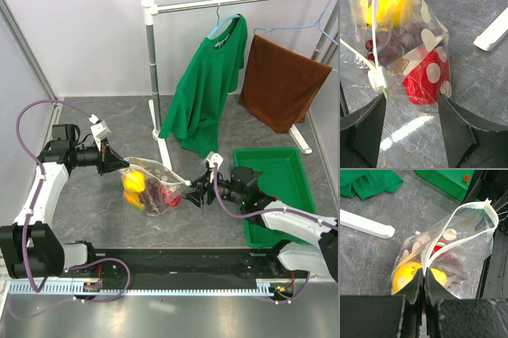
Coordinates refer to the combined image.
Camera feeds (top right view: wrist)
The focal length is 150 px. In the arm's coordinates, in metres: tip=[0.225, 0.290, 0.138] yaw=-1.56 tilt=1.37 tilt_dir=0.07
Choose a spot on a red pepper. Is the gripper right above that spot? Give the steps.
Red pepper: pixel (422, 84)
Going straight down, the gripper lands at: (435, 121)
Offset right in the picture ≈ -0.003 m
Offset up in the picture ≈ 0.040 m
Picture right, in the arm's axes = (cos(yaw), sin(yaw)) = (cos(-1.56), sin(-1.56)) = (0.011, -1.000)
Picture up, in the arm's axes = (-sin(yaw), cos(yaw)) = (1.000, 0.011)
Move = offset right * picture right + offset up * picture up = -0.003 * (0.011, -1.000) + 0.040 * (1.000, 0.011) = (0.040, 0.003) m
Goal = tip + move = (0.225, 0.290) + (0.040, 0.003) = (0.265, 0.293) m
Length of the move = sqrt(0.040^2 + 0.003^2) = 0.040 m
Lined up (within 0.02 m)? 0.040 >= 0.02, so no
